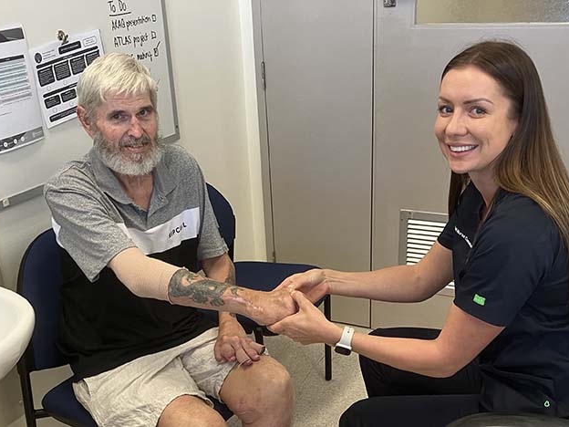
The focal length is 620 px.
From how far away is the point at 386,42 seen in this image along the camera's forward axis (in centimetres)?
231

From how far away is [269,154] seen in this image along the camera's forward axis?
270 centimetres

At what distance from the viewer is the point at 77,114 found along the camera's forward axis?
177 cm

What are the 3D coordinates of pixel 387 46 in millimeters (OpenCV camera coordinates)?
(388, -633, 2307)

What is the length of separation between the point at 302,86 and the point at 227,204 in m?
0.67

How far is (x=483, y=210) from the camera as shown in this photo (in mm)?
1418

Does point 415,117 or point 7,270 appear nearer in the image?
point 7,270

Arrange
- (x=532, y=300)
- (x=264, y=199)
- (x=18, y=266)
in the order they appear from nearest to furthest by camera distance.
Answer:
(x=532, y=300) < (x=18, y=266) < (x=264, y=199)

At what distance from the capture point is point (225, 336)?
1.71 m

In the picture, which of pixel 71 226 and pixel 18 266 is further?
pixel 18 266

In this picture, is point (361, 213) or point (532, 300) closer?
point (532, 300)

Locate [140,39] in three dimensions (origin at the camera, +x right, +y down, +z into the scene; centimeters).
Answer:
(-48, -58, 210)

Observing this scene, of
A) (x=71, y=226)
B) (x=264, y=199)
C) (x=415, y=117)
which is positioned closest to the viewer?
(x=71, y=226)

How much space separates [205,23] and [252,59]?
0.28 meters

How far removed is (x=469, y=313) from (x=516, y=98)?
17.8 inches

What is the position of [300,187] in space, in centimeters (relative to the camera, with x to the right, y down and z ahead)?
(7, -11, 269)

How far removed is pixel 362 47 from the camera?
2.35 m

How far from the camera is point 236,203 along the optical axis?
277 centimetres

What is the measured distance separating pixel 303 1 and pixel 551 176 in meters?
1.46

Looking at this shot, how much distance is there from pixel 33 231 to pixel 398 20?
1444mm

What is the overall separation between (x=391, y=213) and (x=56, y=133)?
4.37 ft

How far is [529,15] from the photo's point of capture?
210 cm

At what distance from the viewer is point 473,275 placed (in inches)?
48.1
